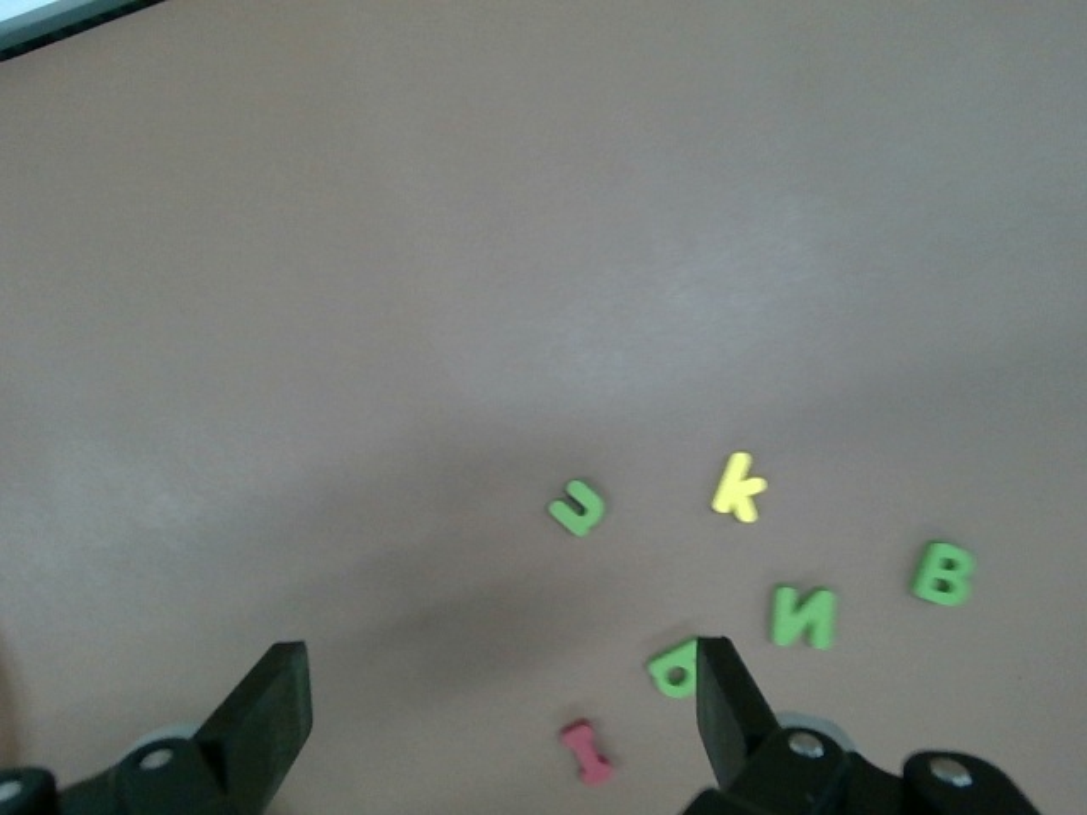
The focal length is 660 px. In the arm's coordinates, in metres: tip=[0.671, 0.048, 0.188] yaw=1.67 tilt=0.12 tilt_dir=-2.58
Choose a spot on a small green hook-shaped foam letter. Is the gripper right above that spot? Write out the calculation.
Small green hook-shaped foam letter: pixel (583, 517)
Where the gripper would land: (542, 516)
Gap right in the picture: about 0.022 m
Gap up in the picture: about 0.001 m
Picture right, in the arm's axes = (cos(yaw), sin(yaw)) = (cos(1.67), sin(1.67)) = (-0.099, 0.995)
Picture up, in the arm's axes = (-sin(yaw), cos(yaw)) = (-0.995, -0.099)
Move = gap right * picture right + gap up * picture up = 0.022 * (-0.099, 0.995) + 0.001 * (-0.995, -0.099) = (-0.003, 0.022) m
New position = tip + move = (0.671, 0.048) + (-0.003, 0.022) = (0.668, 0.070) m
Distance to move = sqrt((-0.003)^2 + 0.022^2) = 0.022 m
Lined up (within 0.02 m)? 0.022 >= 0.02, so no
